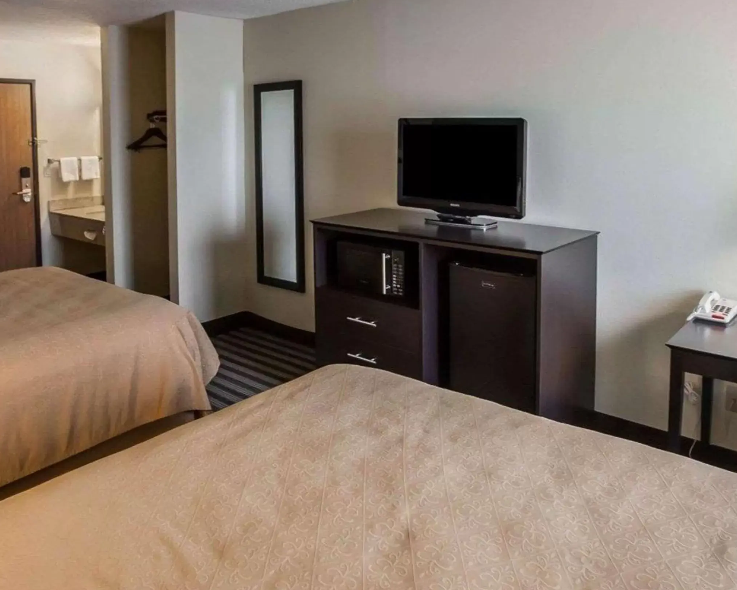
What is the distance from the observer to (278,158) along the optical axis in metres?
5.12

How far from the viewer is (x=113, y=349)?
118 inches

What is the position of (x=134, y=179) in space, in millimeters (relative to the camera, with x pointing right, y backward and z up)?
(-1720, -5554, 845)

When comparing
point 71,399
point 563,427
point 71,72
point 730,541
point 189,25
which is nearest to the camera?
point 730,541

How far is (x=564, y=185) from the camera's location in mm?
3703

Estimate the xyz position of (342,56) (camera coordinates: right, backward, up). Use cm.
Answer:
(-16, -461, 142)

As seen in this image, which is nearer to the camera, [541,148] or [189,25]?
[541,148]

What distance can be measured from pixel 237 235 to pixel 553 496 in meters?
4.10

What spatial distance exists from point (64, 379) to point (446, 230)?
75.0 inches

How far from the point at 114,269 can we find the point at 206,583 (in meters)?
4.46

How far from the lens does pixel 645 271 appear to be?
11.4 feet

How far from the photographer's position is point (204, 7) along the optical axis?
4697 mm

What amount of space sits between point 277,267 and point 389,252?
1590 mm

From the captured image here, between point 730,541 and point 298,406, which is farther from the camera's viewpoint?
point 298,406

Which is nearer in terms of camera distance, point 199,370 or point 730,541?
point 730,541

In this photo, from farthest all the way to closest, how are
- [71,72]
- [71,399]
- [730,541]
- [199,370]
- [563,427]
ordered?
[71,72], [199,370], [71,399], [563,427], [730,541]

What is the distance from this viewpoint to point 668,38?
3.30 m

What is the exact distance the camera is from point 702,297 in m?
3.25

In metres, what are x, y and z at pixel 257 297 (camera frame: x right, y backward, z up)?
(-0.80, -5.44, -0.02)

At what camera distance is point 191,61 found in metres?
4.93

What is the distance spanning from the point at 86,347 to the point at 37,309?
55 centimetres

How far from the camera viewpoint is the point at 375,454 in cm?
188

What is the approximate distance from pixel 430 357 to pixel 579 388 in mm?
723
